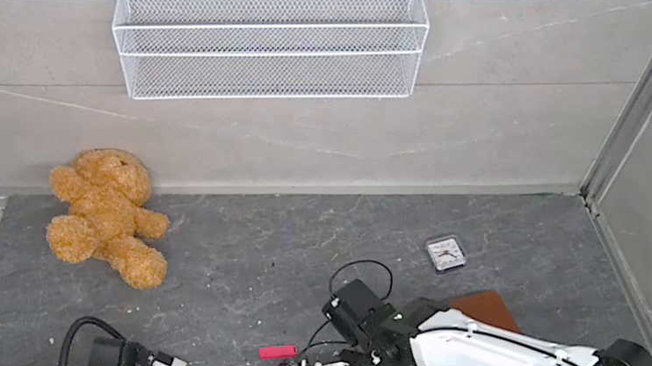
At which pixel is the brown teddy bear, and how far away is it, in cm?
(106, 190), 111.3 cm
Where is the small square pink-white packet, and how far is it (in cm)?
(446, 253), 111.2 cm
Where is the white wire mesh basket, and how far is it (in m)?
(162, 50), 0.954 m
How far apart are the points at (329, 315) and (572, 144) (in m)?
0.697
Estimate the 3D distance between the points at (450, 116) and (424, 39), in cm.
28.8
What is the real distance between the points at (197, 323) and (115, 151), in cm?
36.1
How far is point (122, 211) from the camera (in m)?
1.110
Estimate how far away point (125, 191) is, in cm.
113.8
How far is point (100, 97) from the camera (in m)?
1.098
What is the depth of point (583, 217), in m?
1.204
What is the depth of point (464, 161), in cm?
121.4
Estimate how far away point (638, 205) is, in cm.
114.6
